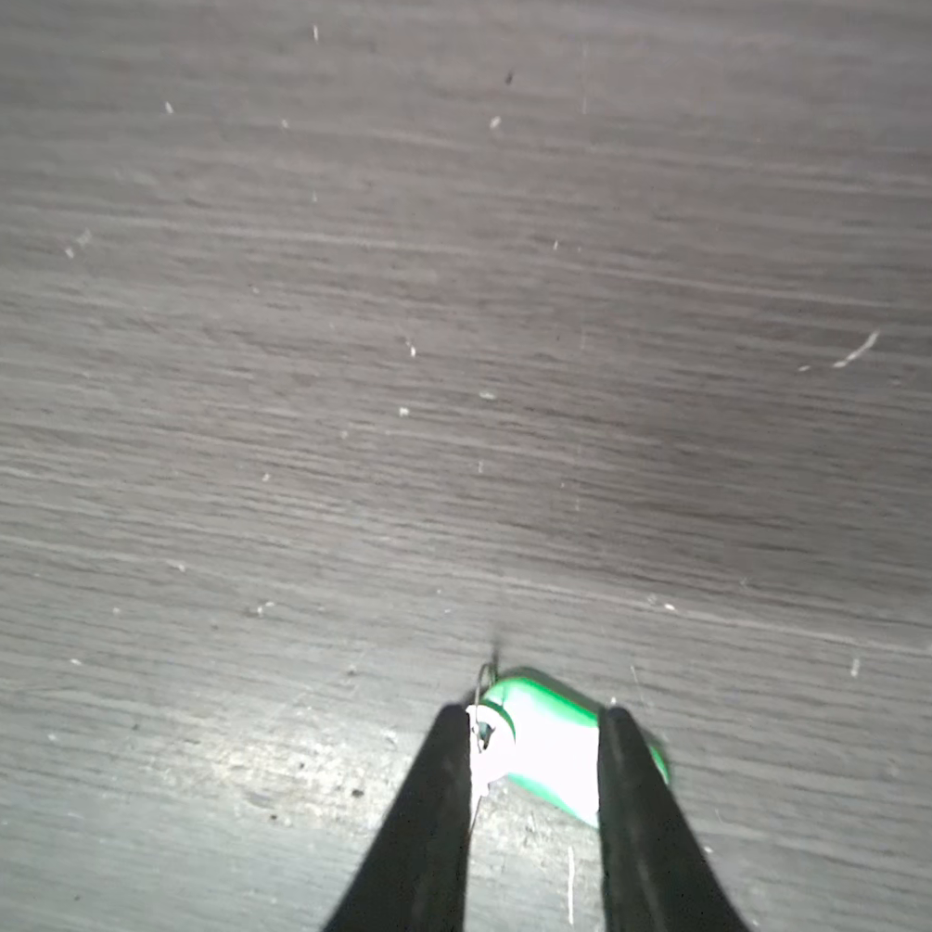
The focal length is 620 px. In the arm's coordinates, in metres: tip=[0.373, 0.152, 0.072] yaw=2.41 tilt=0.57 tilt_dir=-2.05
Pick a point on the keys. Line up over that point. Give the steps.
Keys: at (548, 759)
Going straight down, the gripper lands at: (564, 625)
Error right in the image ~ -0.004 m
Error up in the image ~ -0.029 m
Image right, in the arm's axes = (cos(yaw), sin(yaw)) = (cos(2.41), sin(2.41)) = (-0.744, 0.668)
Image up, in the arm's axes = (-sin(yaw), cos(yaw)) = (-0.668, -0.744)
Move = error right * image right + error up * image up = -0.004 * (-0.744, 0.668) + (-0.029) * (-0.668, -0.744) = (0.022, 0.019) m
Goal = tip + move = (0.373, 0.152) + (0.022, 0.019) = (0.395, 0.171) m
Length of the move = sqrt(0.022**2 + 0.019**2) = 0.029 m
Lined up before the move (within 0.02 m)? 0.029 >= 0.02, so no
